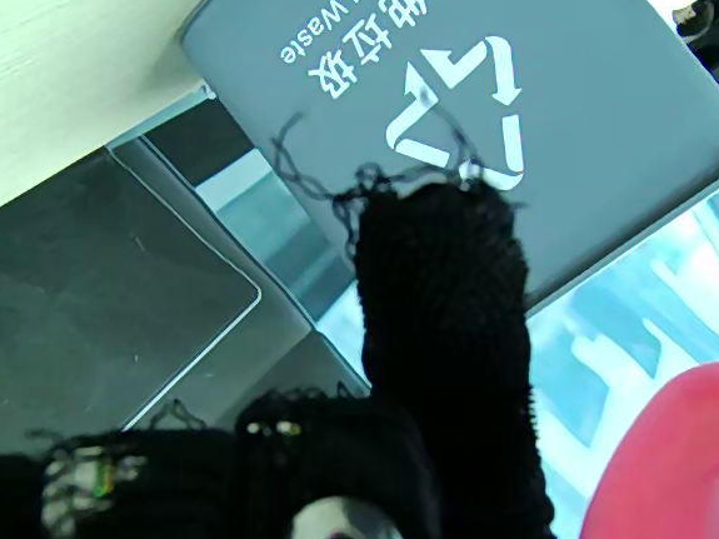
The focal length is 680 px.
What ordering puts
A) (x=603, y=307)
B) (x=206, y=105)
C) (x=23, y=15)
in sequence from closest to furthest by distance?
(x=23, y=15), (x=206, y=105), (x=603, y=307)

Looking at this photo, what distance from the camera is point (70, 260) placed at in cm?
48.7

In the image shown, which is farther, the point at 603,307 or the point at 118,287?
the point at 603,307

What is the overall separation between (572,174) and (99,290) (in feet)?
1.079

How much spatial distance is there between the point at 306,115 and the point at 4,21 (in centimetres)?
16.6

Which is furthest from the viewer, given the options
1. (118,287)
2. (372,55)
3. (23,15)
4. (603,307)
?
(603,307)

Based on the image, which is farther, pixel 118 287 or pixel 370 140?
pixel 118 287

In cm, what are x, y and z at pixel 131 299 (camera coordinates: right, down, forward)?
(-16.5, 2.3, 49.6)

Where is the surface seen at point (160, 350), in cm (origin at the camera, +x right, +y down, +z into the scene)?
(-14.2, 5.9, 48.8)

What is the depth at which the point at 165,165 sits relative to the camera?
57.4 centimetres

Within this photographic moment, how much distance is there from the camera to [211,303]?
20.82 inches

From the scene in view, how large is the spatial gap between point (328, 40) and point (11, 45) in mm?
159

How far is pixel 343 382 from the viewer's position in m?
0.551

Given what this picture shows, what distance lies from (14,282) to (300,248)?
231 millimetres

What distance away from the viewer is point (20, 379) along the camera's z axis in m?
0.432

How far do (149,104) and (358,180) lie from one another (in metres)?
0.161

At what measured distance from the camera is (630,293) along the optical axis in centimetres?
86.7

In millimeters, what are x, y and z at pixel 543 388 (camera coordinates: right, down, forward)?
(185, 120, 678)

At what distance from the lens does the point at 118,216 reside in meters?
0.524

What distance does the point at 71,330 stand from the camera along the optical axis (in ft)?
1.521

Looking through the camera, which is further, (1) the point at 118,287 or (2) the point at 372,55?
(1) the point at 118,287

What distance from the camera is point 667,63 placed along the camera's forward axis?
0.336 meters

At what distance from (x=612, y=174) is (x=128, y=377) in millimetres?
333
